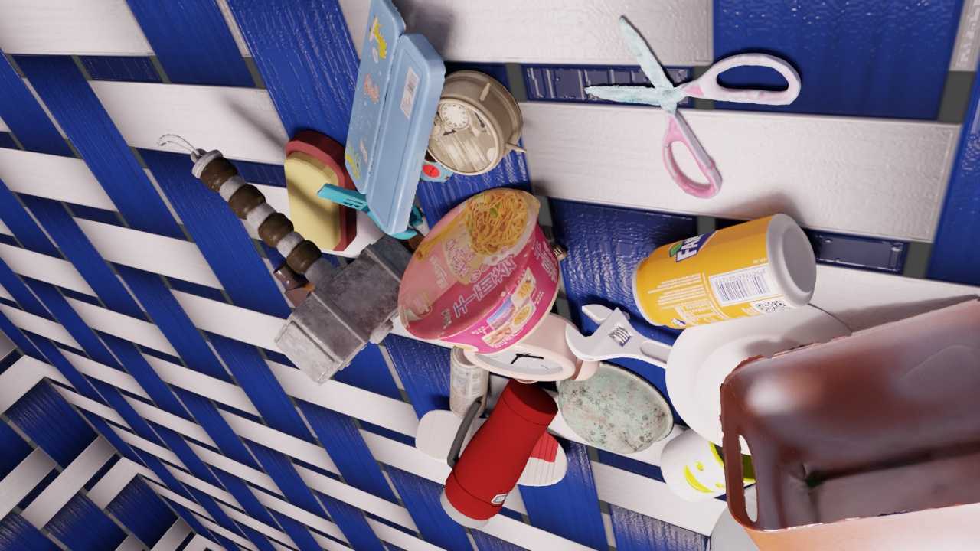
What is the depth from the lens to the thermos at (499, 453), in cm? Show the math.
Edges: (548, 393), (461, 524)
Actual size across the view: about 21.3 cm
Size in pixels = sqrt((548 - 461)^2 + (524 - 393)^2) = 157 px
Focal length: about 700 px
Distance = focal length * actual size / size in pixels = 700 * 21.3 / 157 = 95.0 cm
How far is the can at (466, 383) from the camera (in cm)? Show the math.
Edges: (462, 349), (461, 418)
Actual size across the view: about 9.6 cm
Size in pixels = sqrt((462 - 461)^2 + (418 - 349)^2) = 69 px
Distance = focal length * actual size / size in pixels = 700 * 9.6 / 69 = 97.4 cm
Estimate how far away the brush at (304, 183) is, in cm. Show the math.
Edges: (311, 129), (326, 251)
Actual size across the view: about 15.0 cm
Size in pixels = sqrt((326 - 311)^2 + (251 - 129)^2) = 123 px
Distance = focal length * actual size / size in pixels = 700 * 15.0 / 123 = 85.4 cm
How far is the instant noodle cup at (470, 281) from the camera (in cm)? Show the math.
Edges: (488, 189), (488, 353)
Actual size across the view: about 16.9 cm
Size in pixels = 353 - 189 = 164 px
Distance = focal length * actual size / size in pixels = 700 * 16.9 / 164 = 72.1 cm
